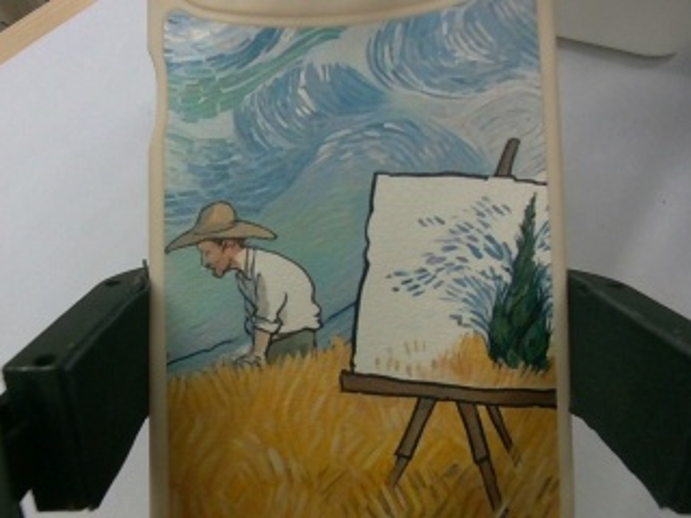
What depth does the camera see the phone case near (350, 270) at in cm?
7.9 cm.

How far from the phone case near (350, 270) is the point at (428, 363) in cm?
2.0 cm.

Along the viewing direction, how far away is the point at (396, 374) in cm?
7.7 cm.

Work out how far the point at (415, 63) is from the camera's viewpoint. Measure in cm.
8.2 cm.

